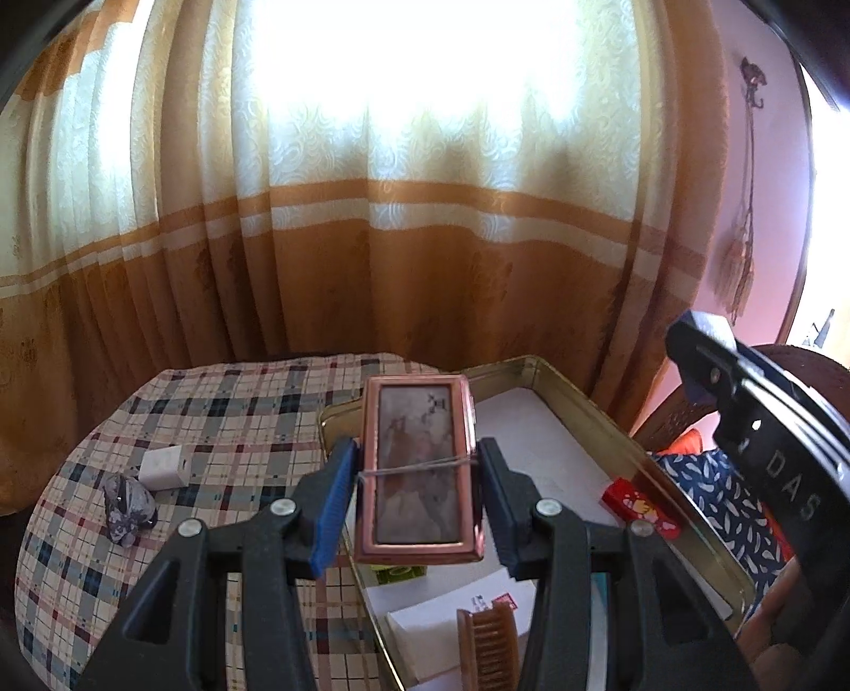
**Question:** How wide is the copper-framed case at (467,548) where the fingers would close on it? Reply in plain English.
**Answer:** 38 millimeters wide.

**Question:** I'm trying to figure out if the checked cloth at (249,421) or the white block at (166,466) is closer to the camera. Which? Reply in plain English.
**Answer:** The white block sits closer.

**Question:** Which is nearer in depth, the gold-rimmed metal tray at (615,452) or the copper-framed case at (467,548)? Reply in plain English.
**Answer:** Going with the copper-framed case.

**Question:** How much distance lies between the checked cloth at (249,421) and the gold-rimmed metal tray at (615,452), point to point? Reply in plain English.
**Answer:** Straight line: 327 millimeters.

